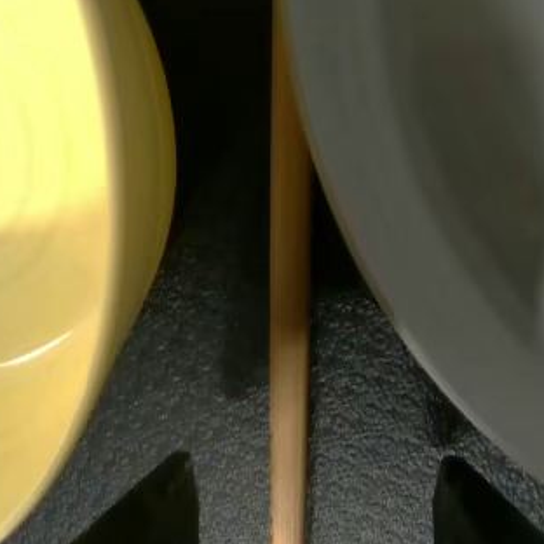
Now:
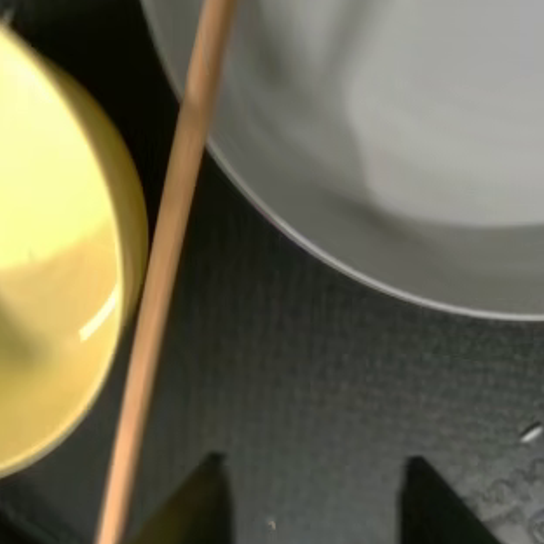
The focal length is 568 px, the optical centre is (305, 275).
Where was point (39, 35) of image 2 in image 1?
out of view
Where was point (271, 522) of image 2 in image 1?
out of view
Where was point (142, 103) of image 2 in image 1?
[215, 38]
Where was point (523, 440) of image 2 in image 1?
out of view
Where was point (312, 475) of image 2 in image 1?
out of view
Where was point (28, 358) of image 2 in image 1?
out of view
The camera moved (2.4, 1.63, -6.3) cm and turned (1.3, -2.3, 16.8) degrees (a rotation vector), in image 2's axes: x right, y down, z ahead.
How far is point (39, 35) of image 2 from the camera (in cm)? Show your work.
In image 1: out of view, so can't triangulate
Estimated depth ≈ 15.6 cm
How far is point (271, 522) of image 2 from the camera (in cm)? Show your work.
In image 1: out of view, so can't triangulate
Estimated depth ≈ 19.0 cm
